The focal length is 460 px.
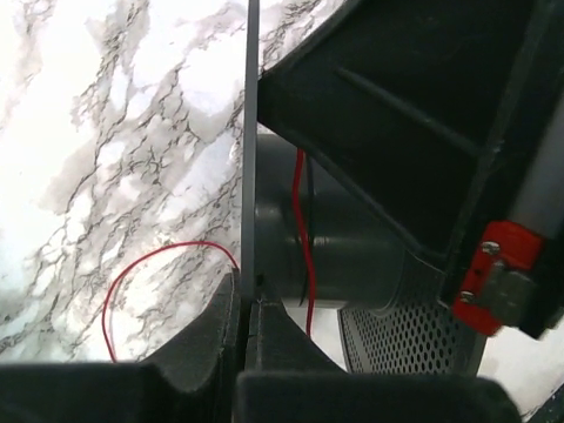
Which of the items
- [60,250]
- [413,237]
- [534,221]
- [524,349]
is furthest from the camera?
[524,349]

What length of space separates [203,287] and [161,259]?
35 millimetres

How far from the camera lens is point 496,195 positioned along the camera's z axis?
66 millimetres

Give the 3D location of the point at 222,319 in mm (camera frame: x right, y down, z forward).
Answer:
(-13, 24, 103)

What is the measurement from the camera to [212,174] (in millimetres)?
314

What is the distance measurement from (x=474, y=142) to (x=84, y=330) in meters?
0.294

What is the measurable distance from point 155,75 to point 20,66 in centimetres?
8.9

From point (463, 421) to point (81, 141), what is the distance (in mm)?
318

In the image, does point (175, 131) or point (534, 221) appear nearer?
point (534, 221)

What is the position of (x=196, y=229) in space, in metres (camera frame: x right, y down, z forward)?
(-0.058, 0.013, 0.313)

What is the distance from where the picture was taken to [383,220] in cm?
9.8

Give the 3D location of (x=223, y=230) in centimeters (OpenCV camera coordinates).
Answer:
(-4.0, 1.3, 31.4)

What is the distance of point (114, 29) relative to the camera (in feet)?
1.016

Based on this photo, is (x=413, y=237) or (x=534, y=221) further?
(x=413, y=237)

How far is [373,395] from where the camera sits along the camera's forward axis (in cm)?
3.3

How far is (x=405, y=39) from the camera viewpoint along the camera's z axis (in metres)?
0.094

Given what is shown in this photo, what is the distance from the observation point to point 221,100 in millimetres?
316

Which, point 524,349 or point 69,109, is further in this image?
point 524,349

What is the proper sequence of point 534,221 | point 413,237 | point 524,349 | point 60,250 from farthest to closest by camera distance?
1. point 524,349
2. point 60,250
3. point 413,237
4. point 534,221

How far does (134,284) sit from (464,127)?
10.55 inches

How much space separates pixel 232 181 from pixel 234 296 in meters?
0.201

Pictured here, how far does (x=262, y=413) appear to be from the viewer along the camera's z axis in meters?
0.032

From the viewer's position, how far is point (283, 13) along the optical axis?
1.053ft
